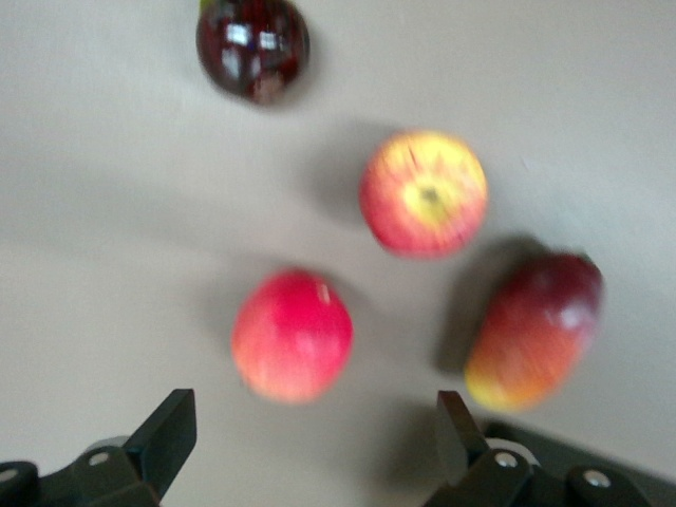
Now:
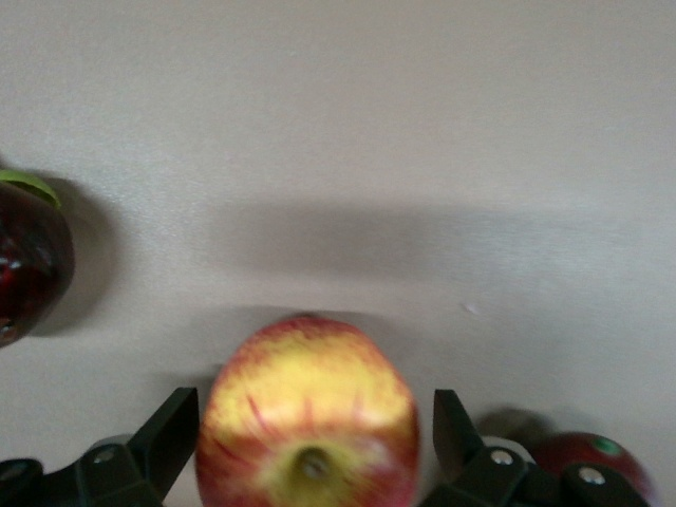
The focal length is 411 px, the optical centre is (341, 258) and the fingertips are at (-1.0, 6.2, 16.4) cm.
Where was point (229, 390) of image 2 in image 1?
[399, 145]
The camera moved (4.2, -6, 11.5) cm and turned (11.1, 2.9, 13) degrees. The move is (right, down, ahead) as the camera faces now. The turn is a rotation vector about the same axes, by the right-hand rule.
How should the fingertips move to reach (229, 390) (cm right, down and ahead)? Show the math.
Same point in image 1: (399, 145)
Lens distortion: small
With the camera's turn undone = (399, 145) rotated by (-11.1, -2.9, -13) degrees = (359, 220)
Disparity in y = 220 - 390 = -170 px
Pixels from centre = 220 - 258 = -38 px
Depth = (focal length * move down - pixels from centre * move ahead) / disparity = (411 * (-6) - (-38) * 11.5) / (-170) = (-2466 - (-437)) / (-170) = -2029 / (-170) = 11.9 cm
Right of the camera = (x - centre x) * depth / focal length = (229 - 341) * 11.9 / 411 = -3.2 cm
Down from the camera = (y - centre y) * depth / focal length = (390 - 258) * 11.9 / 411 = 3.8 cm
From the fingertips = (right, down, depth) - fingertips = (-3.2, 3.8, 11.9) - (-1.0, 6.2, 16.4) = (-2.2, -2.4, -4.5) cm
If I closed now, would that point be between the fingertips? no
